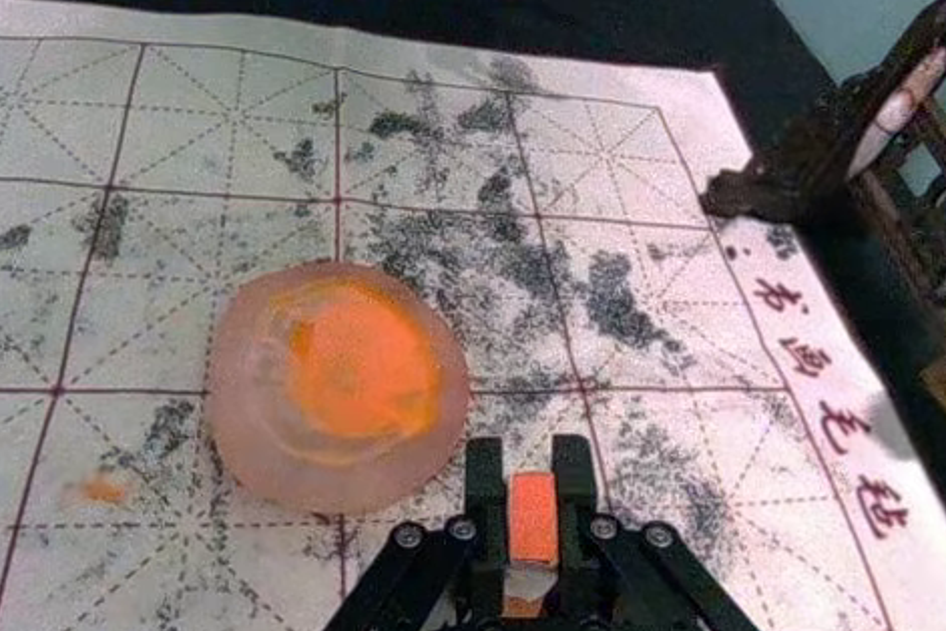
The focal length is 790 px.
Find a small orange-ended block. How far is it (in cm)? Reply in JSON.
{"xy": [531, 493], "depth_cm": 15.3}
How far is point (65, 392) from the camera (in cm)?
27.8
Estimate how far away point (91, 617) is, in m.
0.232
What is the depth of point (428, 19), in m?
0.494
